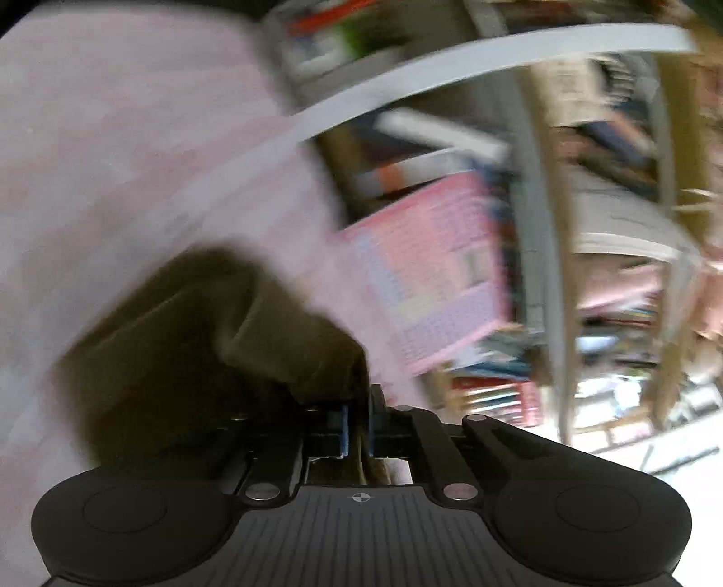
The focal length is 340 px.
farthest of point (315, 95) and point (612, 365):
point (612, 365)
point (507, 207) camera depth (millimeters):
510
point (509, 378)/point (287, 128) closer to camera:
point (287, 128)
